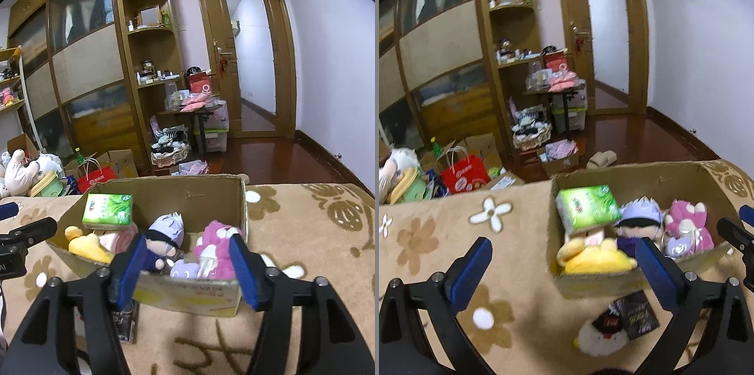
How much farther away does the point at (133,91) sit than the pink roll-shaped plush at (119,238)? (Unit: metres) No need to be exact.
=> 0.81 m
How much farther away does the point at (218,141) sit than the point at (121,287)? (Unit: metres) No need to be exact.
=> 1.40 m
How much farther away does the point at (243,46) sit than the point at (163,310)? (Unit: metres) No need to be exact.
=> 1.10 m
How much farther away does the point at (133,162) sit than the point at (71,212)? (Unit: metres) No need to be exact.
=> 0.99 m
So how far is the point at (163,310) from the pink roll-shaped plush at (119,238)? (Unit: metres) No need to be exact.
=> 0.13 m
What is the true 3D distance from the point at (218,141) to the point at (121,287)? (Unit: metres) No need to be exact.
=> 1.50 m
